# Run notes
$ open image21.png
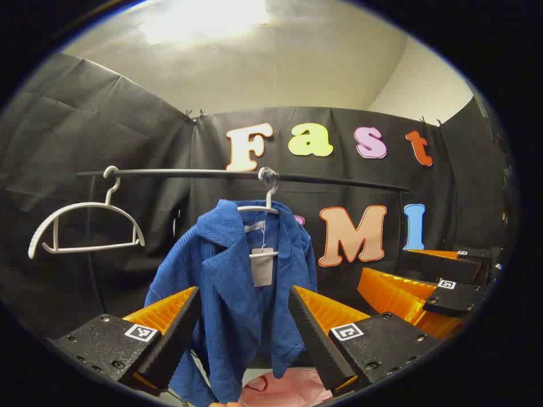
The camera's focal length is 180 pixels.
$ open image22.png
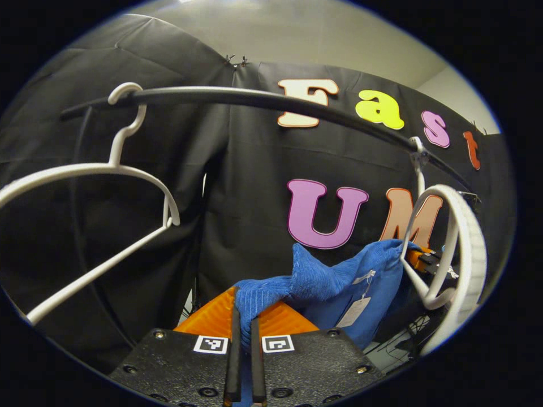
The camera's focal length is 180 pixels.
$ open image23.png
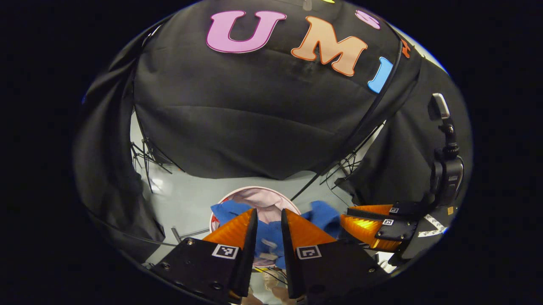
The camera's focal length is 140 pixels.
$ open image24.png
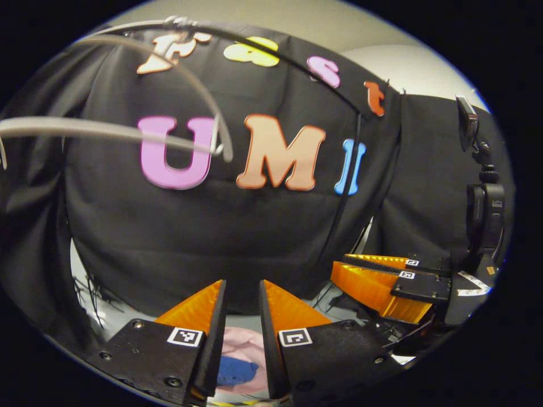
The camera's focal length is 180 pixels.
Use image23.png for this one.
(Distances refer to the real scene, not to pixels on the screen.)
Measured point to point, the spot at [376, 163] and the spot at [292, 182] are 70 cm apart.
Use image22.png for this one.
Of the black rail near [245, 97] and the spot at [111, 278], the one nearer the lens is the black rail near [245, 97].
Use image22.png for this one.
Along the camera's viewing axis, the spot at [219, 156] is 71 cm out.
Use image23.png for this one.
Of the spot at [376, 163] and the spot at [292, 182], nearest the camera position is the spot at [376, 163].
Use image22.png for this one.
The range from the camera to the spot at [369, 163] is 60 cm.
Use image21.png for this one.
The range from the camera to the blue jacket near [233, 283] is 19 cm.
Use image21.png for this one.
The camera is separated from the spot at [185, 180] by 88 cm.
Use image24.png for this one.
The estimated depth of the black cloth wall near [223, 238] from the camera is 66 cm.
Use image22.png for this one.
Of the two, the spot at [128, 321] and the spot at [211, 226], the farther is the spot at [211, 226].
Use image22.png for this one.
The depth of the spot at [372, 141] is 60 cm.
